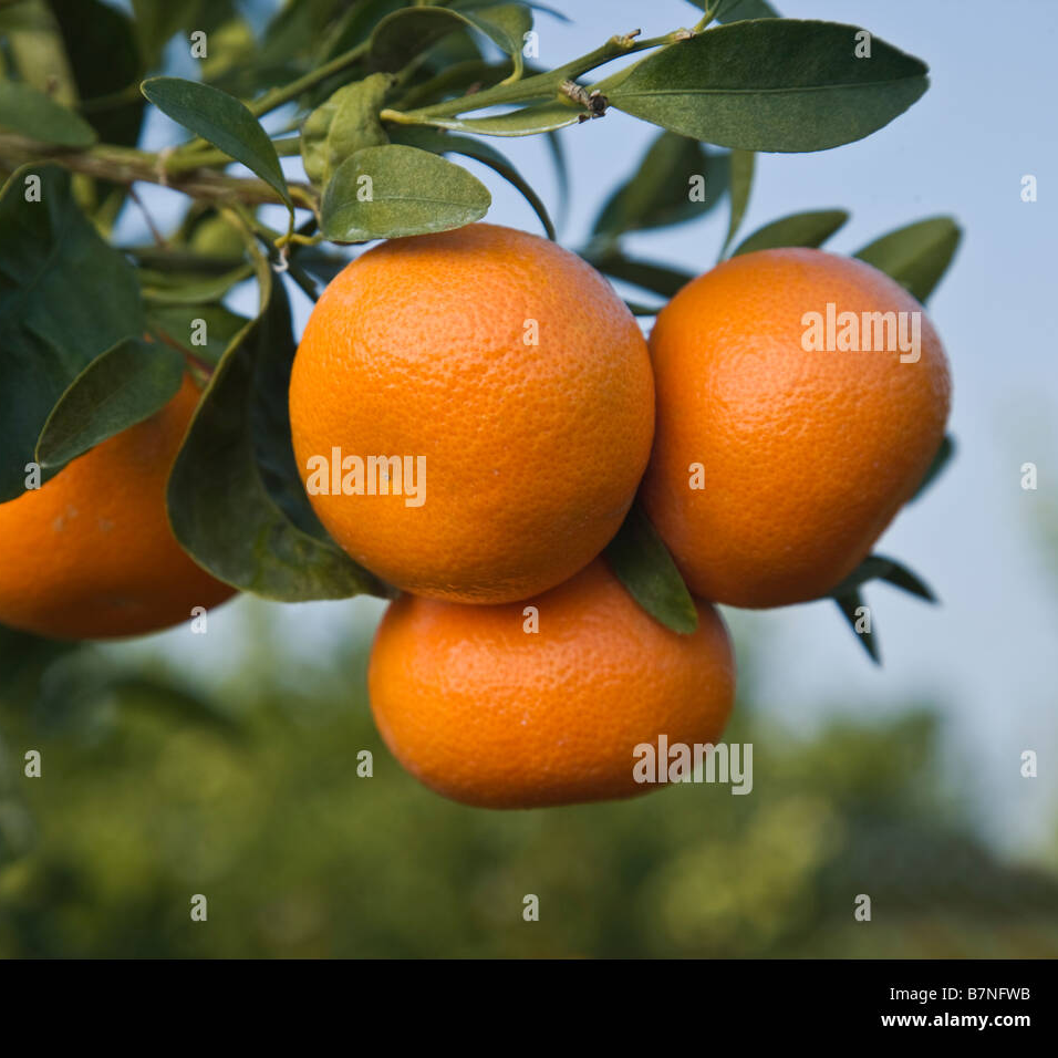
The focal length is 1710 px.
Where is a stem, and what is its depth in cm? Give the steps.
Pixel: (530, 82)
Edge pixels: (384, 117), (677, 33)
Size in pixels = √((677 − 384)² + (117 − 33)²) = 305 px
Real size ≈ 5.5 cm
Depth = focal length × real size ÷ size in pixels = 1710 × 5.5 ÷ 305 = 30.8 cm
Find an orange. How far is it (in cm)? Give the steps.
Pixel: (472, 412)
Edge pixels: (434, 236), (511, 599)
Size in pixels = √((511 − 434)² + (599 − 236)²) = 371 px
Real size ≈ 6.6 cm
Depth = focal length × real size ÷ size in pixels = 1710 × 6.6 ÷ 371 = 30.4 cm
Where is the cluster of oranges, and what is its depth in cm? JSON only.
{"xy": [526, 497], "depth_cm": 30.1}
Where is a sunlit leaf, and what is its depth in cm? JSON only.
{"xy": [30, 333], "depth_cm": 32.3}
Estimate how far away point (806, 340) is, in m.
0.32
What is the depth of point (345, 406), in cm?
30.4
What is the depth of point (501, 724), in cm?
33.4
